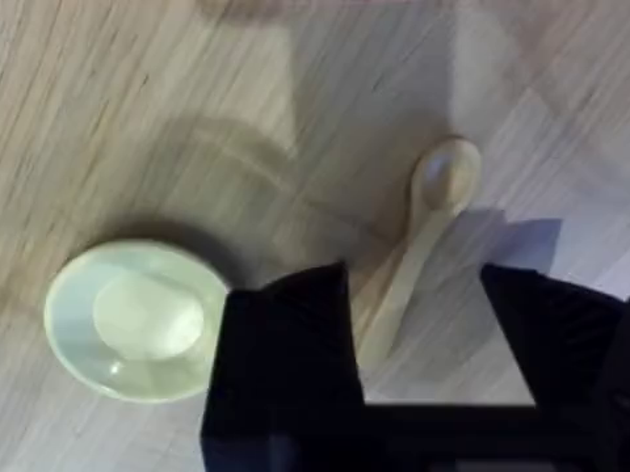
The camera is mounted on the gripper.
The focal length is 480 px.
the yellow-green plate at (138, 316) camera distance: 0.202 metres
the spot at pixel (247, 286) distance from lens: 0.206 metres
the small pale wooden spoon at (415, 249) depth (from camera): 0.201 metres
